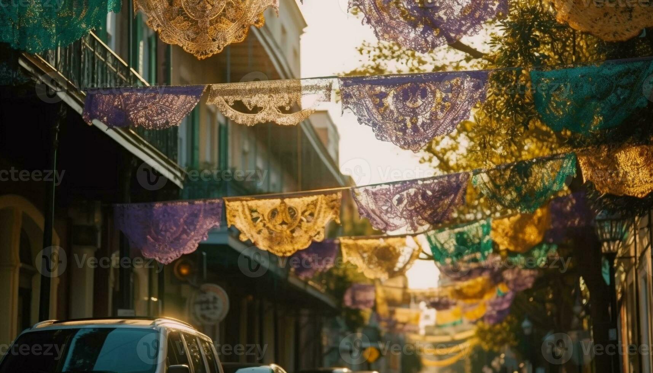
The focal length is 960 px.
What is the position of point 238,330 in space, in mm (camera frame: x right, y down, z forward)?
(-2787, 4586, 30547)

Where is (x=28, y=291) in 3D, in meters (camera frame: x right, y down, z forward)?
(-4.81, 1.70, 15.49)

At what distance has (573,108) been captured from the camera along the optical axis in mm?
9758

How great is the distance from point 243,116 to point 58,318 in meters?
7.64

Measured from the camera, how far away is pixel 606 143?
11484 mm

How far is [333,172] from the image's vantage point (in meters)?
45.4

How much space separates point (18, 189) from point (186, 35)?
595cm

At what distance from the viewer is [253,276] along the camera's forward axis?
27.1 m

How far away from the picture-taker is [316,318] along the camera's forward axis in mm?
44219

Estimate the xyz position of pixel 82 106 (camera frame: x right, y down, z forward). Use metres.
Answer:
(-3.21, -1.05, 12.65)

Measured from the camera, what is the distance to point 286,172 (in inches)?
1609

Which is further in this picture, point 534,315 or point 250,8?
point 534,315

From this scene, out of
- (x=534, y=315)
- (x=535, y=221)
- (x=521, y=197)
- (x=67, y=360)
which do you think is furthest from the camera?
(x=534, y=315)

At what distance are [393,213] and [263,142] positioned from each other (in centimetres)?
2268

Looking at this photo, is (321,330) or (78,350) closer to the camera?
(78,350)

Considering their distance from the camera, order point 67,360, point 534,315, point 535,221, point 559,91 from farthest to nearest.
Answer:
1. point 534,315
2. point 535,221
3. point 559,91
4. point 67,360

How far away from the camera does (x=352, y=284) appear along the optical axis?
39.5 meters

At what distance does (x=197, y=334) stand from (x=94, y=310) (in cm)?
849

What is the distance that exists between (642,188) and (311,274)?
1722cm

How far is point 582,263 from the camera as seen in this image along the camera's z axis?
51.7 feet

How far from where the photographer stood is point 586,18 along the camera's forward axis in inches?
352

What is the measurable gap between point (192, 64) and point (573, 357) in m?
14.3

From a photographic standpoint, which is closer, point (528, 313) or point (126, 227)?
point (126, 227)
